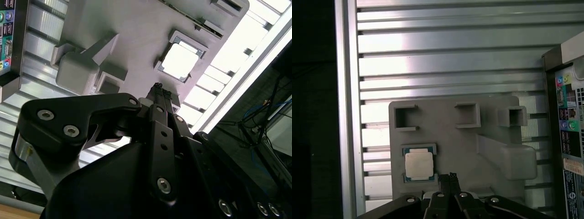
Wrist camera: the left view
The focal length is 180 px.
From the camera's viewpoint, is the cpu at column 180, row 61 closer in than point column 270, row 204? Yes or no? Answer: no
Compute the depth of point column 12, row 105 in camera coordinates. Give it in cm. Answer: 34.0
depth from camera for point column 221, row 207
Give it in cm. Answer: 6.3
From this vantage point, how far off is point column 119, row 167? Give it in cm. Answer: 7.0
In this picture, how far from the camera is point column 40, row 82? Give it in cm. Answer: 31.3
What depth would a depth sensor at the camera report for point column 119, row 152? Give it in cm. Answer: 7.8
